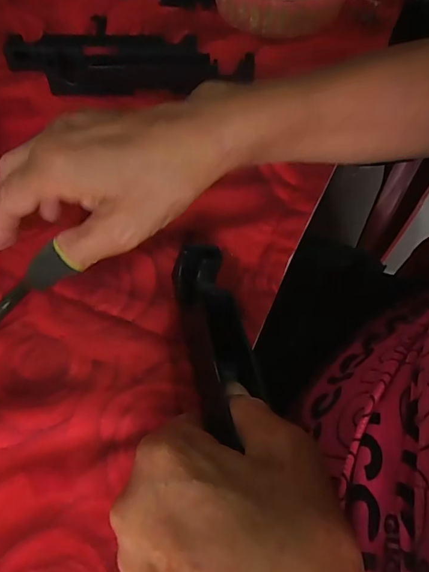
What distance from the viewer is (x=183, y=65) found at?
38.9 centimetres

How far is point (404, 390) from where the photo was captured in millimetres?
207

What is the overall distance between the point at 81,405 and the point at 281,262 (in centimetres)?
15.6

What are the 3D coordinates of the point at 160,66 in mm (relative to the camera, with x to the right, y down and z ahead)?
(-52, -209, 395)

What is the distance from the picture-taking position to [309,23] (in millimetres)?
465

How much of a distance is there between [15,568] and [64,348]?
0.109 meters

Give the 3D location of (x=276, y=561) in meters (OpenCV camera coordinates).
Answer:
(0.017, 0.079, 0.121)

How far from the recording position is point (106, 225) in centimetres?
21.4

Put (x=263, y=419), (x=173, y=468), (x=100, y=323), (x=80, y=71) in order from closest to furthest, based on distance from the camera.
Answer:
(x=173, y=468)
(x=263, y=419)
(x=100, y=323)
(x=80, y=71)

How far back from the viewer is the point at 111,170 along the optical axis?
0.205 m

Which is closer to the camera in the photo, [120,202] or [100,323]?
[120,202]

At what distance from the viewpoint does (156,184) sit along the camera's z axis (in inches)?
8.20

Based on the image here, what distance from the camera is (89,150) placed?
8.09 inches

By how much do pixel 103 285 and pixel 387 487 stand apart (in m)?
0.193

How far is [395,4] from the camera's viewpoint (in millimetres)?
584

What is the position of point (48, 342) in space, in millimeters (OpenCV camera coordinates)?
(-100, 34, 247)

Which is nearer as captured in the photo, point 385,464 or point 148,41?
point 385,464

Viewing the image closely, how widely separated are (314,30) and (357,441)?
1.492 ft

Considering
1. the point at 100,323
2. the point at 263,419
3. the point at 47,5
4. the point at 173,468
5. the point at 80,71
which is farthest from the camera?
the point at 47,5

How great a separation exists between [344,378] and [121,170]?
172 mm

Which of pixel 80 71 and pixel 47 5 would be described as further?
pixel 47 5

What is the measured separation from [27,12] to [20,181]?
429 millimetres

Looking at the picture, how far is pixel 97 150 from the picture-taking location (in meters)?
0.206
